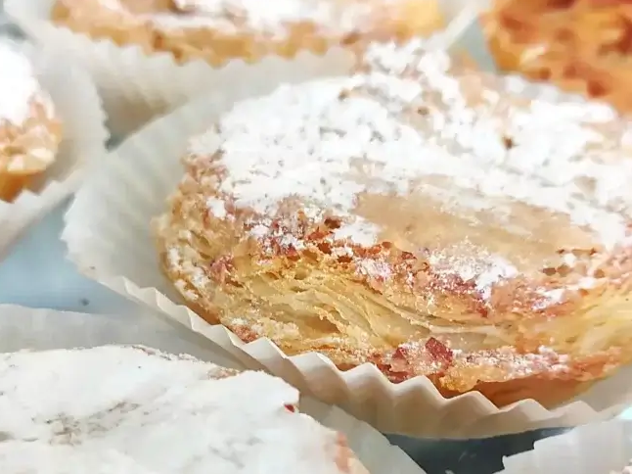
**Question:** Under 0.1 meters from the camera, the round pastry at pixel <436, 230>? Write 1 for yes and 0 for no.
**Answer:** 0

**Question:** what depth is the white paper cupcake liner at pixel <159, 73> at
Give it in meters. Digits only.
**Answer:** 0.303

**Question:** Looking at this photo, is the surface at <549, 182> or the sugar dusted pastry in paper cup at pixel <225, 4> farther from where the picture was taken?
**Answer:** sugar dusted pastry in paper cup at pixel <225, 4>

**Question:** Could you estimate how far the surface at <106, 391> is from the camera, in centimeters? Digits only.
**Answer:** 21.6

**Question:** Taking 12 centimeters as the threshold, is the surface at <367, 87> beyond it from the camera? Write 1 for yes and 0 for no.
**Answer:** 1

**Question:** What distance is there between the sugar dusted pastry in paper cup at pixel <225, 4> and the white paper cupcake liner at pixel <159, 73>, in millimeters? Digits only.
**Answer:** 19

